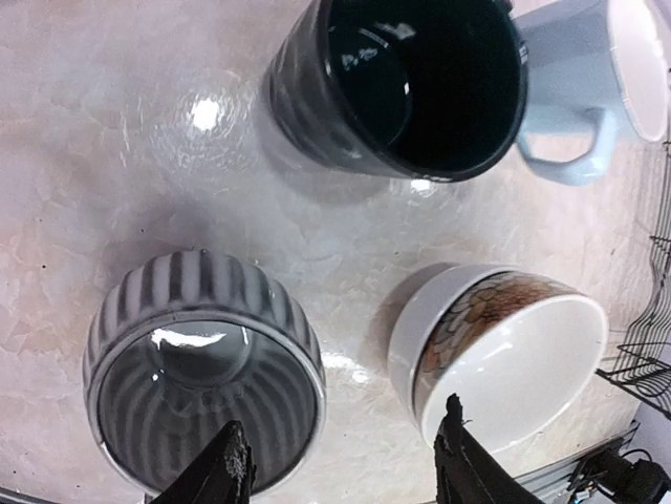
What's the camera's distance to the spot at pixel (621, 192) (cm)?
31.5 centimetres.
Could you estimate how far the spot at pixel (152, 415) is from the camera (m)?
0.146 metres.
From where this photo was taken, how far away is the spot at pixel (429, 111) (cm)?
17.4 centimetres.
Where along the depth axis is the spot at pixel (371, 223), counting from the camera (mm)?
204 millimetres.
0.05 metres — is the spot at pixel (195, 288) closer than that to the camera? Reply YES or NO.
NO.
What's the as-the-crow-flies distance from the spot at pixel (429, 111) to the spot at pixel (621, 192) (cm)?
29.8 centimetres.
